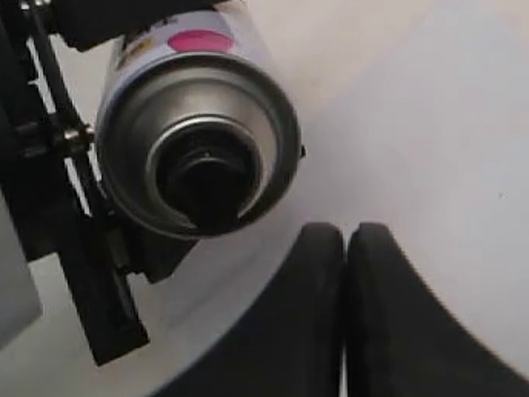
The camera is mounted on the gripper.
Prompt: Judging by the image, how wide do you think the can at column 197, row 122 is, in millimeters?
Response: Around 61 millimeters.

